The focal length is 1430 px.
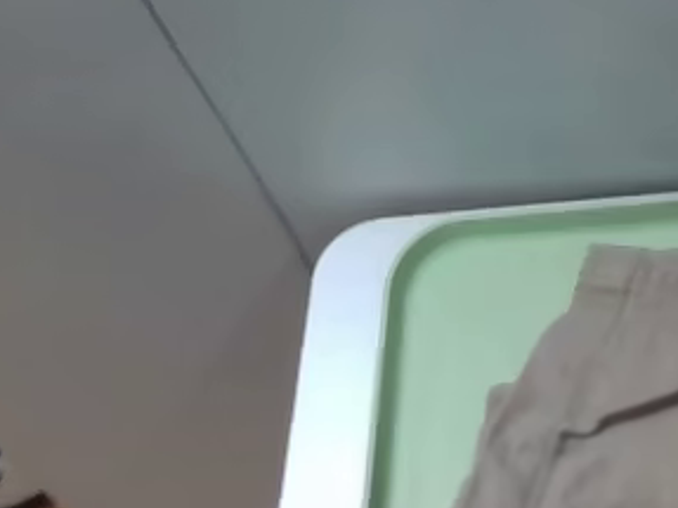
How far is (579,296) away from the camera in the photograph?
572 mm

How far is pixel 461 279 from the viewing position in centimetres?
64.1

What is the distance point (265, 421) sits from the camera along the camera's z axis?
3.305ft

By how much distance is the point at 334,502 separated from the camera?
1.928 ft

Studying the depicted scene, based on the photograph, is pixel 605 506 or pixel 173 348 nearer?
pixel 605 506

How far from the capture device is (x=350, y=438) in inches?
23.78

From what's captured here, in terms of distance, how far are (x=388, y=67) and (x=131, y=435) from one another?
585 mm

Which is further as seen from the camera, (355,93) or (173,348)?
(173,348)

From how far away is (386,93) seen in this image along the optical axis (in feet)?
1.986

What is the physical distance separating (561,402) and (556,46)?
13.6 centimetres

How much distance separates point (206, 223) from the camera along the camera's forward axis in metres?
0.757

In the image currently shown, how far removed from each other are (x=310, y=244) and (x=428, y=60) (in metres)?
0.181

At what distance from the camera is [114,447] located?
1.139 metres

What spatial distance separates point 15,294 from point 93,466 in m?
0.316

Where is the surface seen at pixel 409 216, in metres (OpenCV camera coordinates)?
(0.034, -0.018, 0.690)

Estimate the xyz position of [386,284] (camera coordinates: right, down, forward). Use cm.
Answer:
(2.1, 1.4, 64.6)

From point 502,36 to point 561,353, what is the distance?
12.3 centimetres

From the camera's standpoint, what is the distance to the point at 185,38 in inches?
23.43

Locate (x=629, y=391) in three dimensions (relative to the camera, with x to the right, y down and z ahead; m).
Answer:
(0.104, 0.049, 0.528)

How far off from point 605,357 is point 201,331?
0.400 meters

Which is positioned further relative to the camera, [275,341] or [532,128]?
[275,341]
